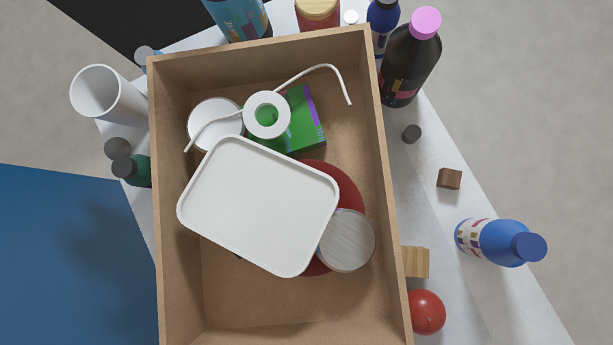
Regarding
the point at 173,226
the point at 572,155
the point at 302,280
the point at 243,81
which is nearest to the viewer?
the point at 173,226

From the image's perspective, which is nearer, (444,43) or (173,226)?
(173,226)

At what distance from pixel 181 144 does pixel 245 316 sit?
0.28 metres

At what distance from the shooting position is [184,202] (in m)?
0.45

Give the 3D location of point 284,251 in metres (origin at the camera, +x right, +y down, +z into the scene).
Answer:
(-0.026, 0.096, 0.414)

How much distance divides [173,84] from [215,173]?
0.17 m

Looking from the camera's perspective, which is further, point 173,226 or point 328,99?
point 328,99

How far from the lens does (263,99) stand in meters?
0.45

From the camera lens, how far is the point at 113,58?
151.1 cm

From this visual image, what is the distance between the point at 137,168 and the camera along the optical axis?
46.4 centimetres

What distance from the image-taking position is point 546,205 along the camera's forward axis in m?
1.26

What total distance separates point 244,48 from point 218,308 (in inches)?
15.14

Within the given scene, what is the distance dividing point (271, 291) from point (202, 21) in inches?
29.28

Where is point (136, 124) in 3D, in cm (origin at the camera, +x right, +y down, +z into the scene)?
(-27.3, -7.6, 54.4)

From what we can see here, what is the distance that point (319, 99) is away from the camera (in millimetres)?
547

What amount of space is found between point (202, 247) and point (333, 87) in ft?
1.08

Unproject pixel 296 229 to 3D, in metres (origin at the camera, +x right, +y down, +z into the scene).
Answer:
(-0.012, 0.071, 0.421)

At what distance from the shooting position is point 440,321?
445 mm

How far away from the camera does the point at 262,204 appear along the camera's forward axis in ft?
1.43

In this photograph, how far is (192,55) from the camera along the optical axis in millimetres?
451

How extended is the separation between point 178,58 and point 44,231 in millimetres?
481

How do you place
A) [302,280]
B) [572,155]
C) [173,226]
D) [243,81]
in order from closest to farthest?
[173,226] → [302,280] → [243,81] → [572,155]
